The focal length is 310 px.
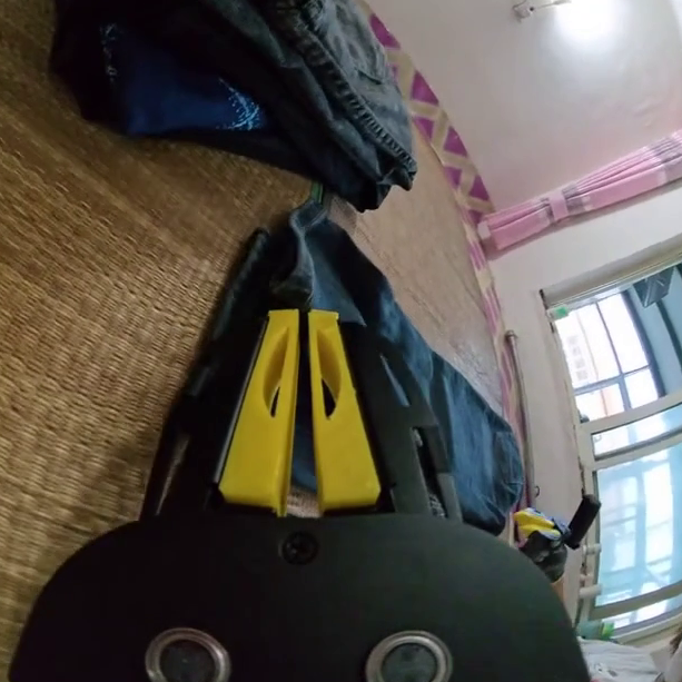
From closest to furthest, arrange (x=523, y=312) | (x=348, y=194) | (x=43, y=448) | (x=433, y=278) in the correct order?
(x=43, y=448) < (x=348, y=194) < (x=433, y=278) < (x=523, y=312)

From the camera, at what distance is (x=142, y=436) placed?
125 mm

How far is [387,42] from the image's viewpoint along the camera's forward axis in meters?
1.180

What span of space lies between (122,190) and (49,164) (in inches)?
1.81

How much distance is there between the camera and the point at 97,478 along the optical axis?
10.2 cm

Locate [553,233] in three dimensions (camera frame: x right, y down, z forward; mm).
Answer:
(1449, -679, 1764)

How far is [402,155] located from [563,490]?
1720mm

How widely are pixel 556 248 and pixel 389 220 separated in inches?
72.26

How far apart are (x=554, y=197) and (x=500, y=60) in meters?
0.917

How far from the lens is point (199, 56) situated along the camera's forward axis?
0.388 feet

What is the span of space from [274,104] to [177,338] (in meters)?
0.170

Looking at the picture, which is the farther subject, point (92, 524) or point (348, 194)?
point (348, 194)

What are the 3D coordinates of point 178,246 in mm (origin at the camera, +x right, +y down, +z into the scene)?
(-96, -55, 163)

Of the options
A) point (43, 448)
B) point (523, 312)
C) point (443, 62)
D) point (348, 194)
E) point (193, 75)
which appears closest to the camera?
point (43, 448)

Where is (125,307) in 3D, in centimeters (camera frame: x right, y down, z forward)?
(-10.5, -1.4, 13.0)

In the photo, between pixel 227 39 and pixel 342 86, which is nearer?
pixel 227 39

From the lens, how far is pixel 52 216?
0.101 meters

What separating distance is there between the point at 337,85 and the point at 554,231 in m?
2.217

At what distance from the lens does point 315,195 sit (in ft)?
0.996

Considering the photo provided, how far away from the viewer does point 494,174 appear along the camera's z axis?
180.6 cm

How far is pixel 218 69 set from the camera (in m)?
0.133

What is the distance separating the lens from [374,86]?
24.1cm

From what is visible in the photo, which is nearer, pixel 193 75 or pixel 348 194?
pixel 193 75
